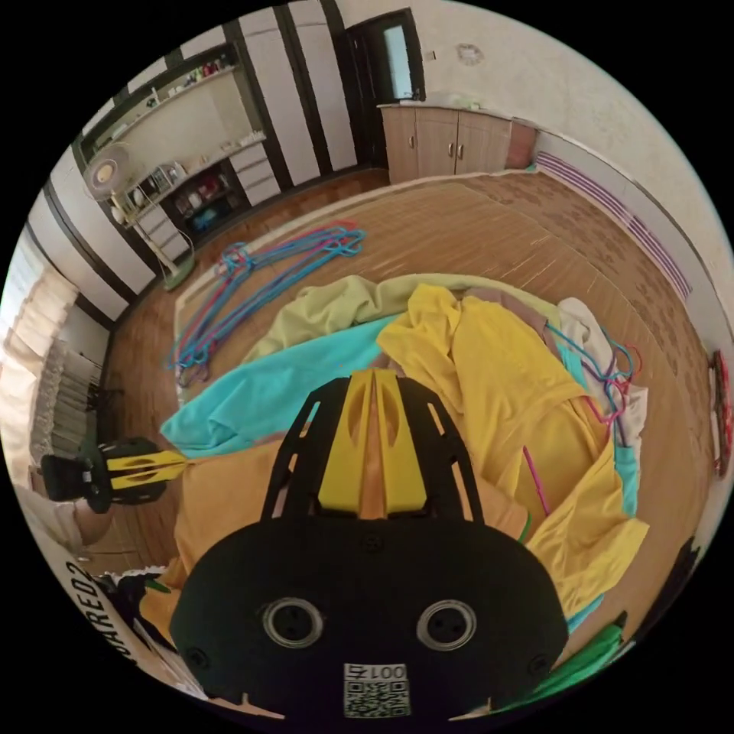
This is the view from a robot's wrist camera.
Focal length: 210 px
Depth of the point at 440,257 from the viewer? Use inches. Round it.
16in
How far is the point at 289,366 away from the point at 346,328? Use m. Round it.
0.09m
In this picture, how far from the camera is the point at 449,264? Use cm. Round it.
38cm
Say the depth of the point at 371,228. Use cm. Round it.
46cm
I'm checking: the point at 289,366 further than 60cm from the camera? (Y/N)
N
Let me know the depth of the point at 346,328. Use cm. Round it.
29cm
